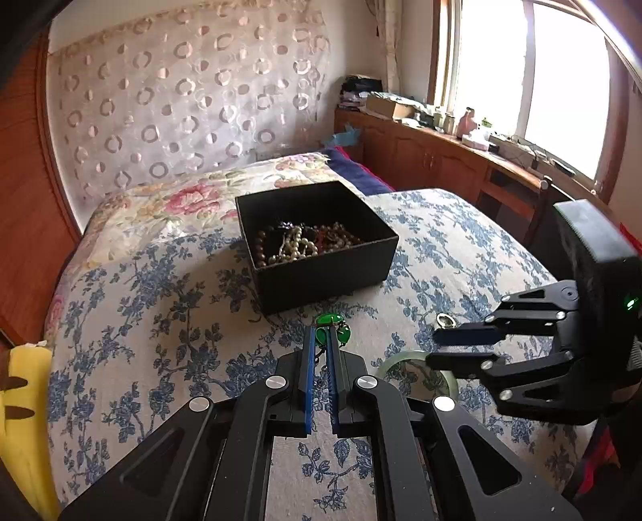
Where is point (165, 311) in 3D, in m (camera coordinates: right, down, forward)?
(-0.153, 0.038, 0.208)

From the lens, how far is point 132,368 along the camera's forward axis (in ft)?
0.522

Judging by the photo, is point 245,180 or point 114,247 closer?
point 114,247

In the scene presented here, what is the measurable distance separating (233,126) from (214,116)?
184 mm

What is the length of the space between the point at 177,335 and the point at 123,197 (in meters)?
1.239

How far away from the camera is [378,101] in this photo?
1.495m

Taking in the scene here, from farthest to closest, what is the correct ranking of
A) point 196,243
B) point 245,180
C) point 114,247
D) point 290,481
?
1. point 245,180
2. point 114,247
3. point 196,243
4. point 290,481

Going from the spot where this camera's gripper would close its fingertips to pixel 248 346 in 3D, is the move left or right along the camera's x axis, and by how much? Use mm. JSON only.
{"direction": "left", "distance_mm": 59}

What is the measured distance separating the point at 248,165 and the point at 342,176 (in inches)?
20.28

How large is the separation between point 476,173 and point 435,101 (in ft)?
2.964

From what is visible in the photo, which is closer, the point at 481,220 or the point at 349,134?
the point at 481,220

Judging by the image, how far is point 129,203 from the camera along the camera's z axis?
916 millimetres

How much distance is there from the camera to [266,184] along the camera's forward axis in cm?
108.4

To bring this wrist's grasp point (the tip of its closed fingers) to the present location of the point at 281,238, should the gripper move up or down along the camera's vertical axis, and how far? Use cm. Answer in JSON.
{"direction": "up", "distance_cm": 7.2}

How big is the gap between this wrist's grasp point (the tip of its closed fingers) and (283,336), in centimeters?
7.8

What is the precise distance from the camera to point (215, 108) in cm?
147.5

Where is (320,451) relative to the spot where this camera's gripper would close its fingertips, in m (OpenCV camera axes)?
(0.000, 0.084, 0.003)

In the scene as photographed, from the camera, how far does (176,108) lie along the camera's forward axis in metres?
1.314

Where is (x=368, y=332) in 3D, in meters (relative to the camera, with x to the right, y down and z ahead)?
(0.041, 0.051, 0.205)

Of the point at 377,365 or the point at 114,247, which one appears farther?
the point at 114,247

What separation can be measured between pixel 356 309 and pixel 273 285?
8.1 centimetres

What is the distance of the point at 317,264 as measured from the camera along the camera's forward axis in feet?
0.628

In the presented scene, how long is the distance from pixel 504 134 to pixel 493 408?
1.842 metres

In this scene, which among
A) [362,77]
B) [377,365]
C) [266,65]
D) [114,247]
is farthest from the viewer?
[362,77]

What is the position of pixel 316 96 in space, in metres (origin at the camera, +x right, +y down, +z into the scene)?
(-0.034, -1.542, 1.755)

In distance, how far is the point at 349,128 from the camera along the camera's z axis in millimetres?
1838

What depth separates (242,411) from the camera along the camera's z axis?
0.061 metres
